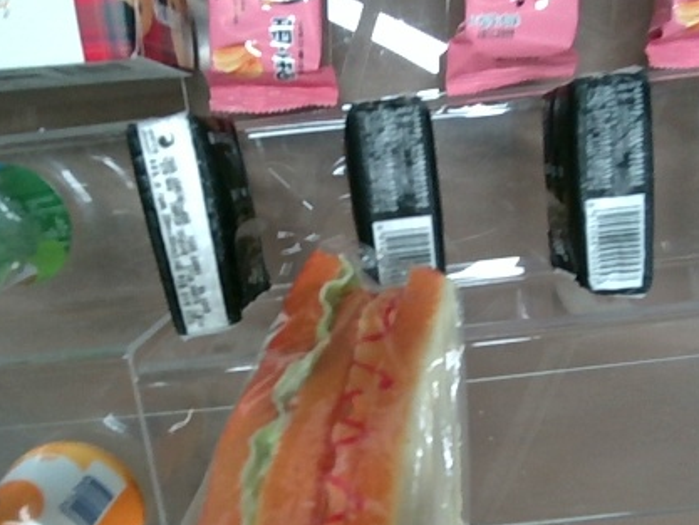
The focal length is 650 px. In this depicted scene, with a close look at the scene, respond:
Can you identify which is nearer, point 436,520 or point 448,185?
point 436,520

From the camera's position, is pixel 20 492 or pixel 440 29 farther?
pixel 440 29

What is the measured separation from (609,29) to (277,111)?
0.178 metres

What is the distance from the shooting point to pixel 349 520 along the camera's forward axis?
12.6 cm

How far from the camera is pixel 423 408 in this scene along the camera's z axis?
154 millimetres

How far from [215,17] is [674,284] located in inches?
10.13

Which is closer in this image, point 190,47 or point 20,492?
point 20,492

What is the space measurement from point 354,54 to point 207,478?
255mm

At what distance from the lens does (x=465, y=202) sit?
348mm

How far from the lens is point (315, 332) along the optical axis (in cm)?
17.8

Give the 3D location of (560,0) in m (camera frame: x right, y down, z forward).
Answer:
(0.089, -0.109, 0.277)

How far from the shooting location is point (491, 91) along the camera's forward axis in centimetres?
30.6

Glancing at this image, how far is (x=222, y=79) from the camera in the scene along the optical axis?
0.294 m

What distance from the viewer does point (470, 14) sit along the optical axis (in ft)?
0.923

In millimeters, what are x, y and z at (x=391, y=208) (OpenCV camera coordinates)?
(14, -17, 217)

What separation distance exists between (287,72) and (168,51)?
0.165 ft

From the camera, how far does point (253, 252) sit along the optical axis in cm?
24.8

